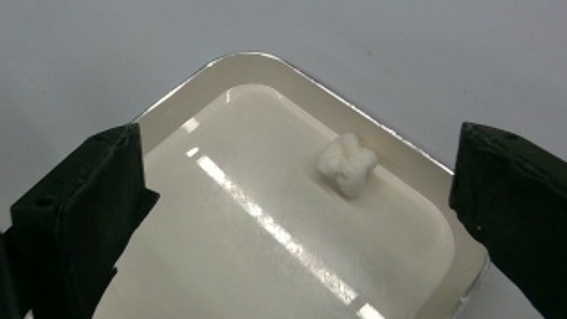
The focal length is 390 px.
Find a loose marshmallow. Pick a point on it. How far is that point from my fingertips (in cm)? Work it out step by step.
Where the fingertips would meet: at (292, 139), depth ≈ 11.2 cm
Loose marshmallow: at (346, 163), depth ≈ 16.0 cm
Forward = object depth - fingertip depth = 16.0 - 11.2 = 4.8 cm
Right of the fingertips ≈ 2.6 cm
Down from the fingertips ≈ 1.2 cm
Distance = √(forward² + right² + down²) = √(4.8² + 2.6² + 1.2²) = 5.6 cm
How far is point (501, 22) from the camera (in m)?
0.216
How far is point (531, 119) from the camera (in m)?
0.179
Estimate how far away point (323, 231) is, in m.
0.161
